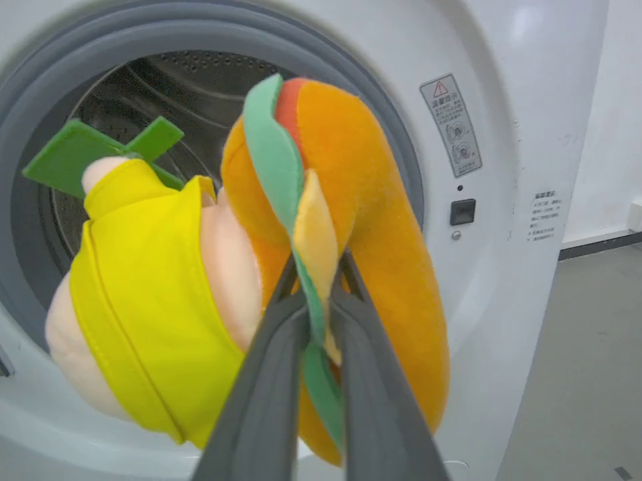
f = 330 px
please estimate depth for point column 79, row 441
31 centimetres.
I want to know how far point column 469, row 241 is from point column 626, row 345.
73 centimetres.
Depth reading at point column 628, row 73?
80 centimetres.
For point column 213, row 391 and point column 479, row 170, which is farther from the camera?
Point column 479, row 170.
